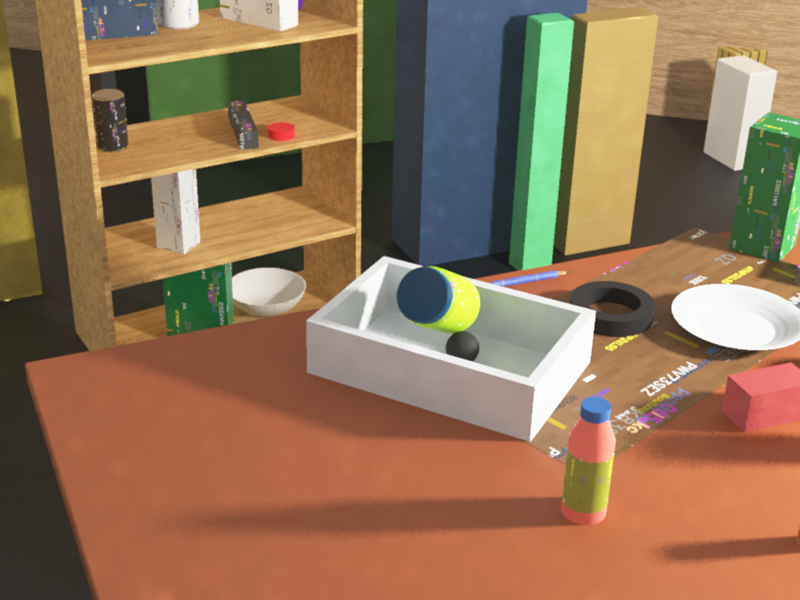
Which would the camera see as farther away: the block at (763, 397) or the plate at (738, 317)? Answer in a sentence. Between the block at (763, 397) and the plate at (738, 317), the greater distance from the camera belongs to the plate.
the ball at (463, 346) further than 0.7 m from cam
(yes/no) yes
Is the box at (769, 190) further away from the camera than the surface at (100, 133)? (yes/no) no
I'm wondering how far the surface at (110, 87) is from the plate at (738, 317). Roughly is fine. Answer in a sentence. In the real scene, the plate at (738, 317) and the surface at (110, 87) are separated by 2.8 m, point to point.
Which is farther away in this picture, the surface at (378, 37) or the surface at (476, 413)? Answer in a sentence. Checking the surface at (378, 37) against the surface at (476, 413), the farther from the camera turns out to be the surface at (378, 37).
